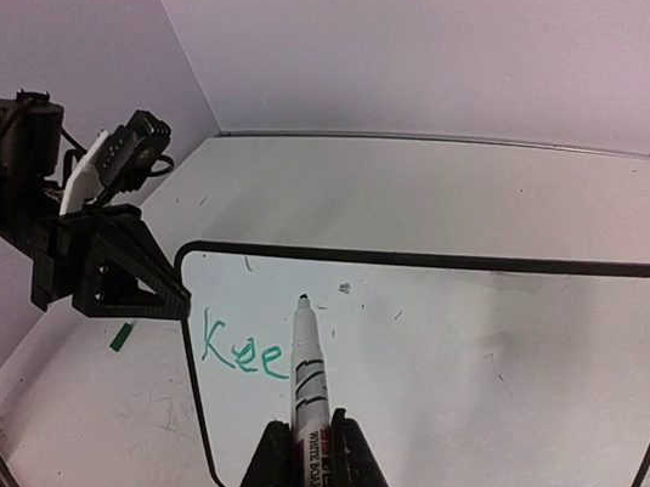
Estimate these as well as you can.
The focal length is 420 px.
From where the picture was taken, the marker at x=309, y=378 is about 10.8 cm away.
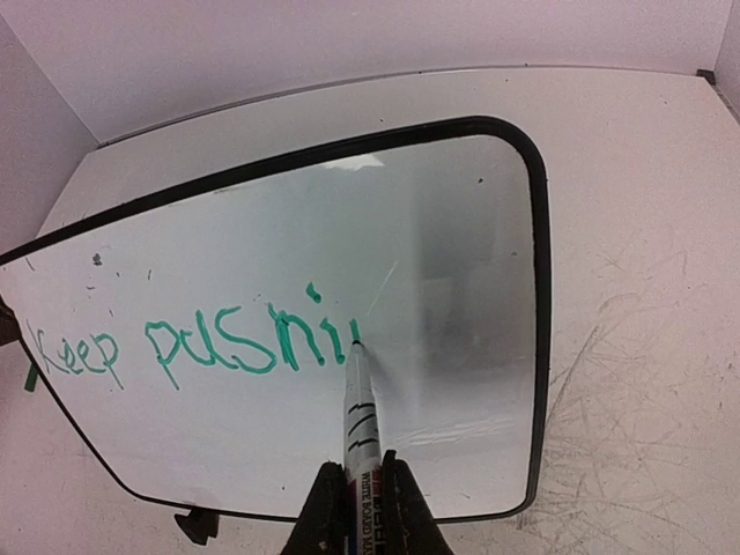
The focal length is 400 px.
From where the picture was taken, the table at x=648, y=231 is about 28.4 cm away.
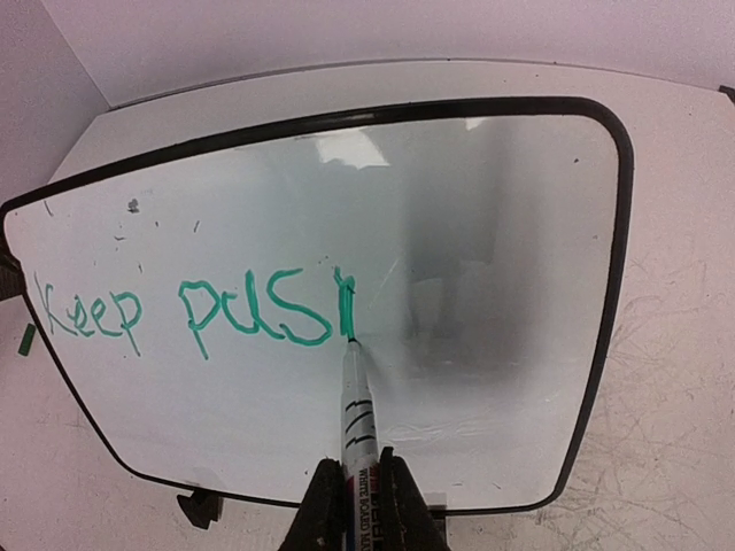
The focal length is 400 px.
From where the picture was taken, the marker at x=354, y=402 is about 11.5 cm away.
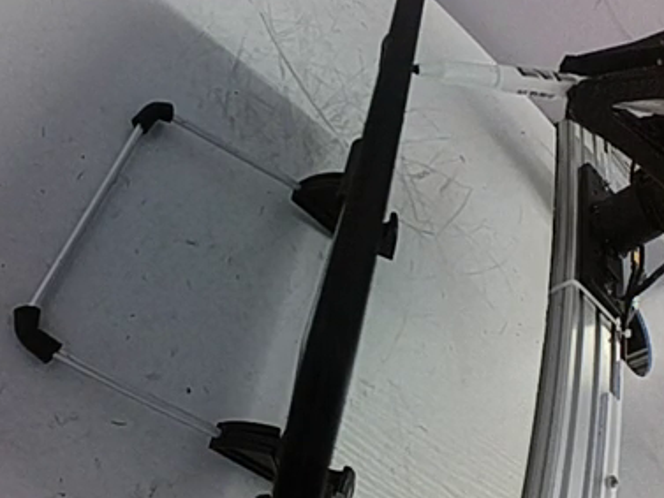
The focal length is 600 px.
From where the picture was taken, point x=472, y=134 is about 54.7 cm away.
